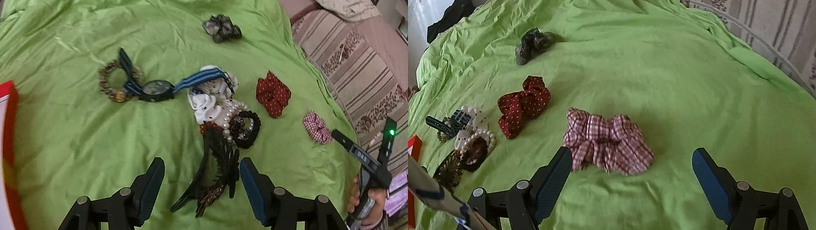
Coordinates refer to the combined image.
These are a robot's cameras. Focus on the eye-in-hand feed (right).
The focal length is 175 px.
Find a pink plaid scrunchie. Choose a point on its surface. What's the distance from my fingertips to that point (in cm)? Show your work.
Where the fingertips would meet: at (633, 149), depth ≈ 12.9 cm
Pink plaid scrunchie: at (607, 144), depth ≈ 15.1 cm
Forward = object depth − fingertip depth = 15.1 − 12.9 = 2.2 cm
Right of the fingertips ≈ -2.4 cm
Down from the fingertips ≈ 0.2 cm
Distance = √(forward² + right² + down²) = √(2.2² + (-2.4)² + 0.2²) = 3.3 cm
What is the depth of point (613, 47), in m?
0.307
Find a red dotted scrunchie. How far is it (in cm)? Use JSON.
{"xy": [525, 101], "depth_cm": 19.9}
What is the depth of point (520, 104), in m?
0.192
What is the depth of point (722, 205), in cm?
6.4
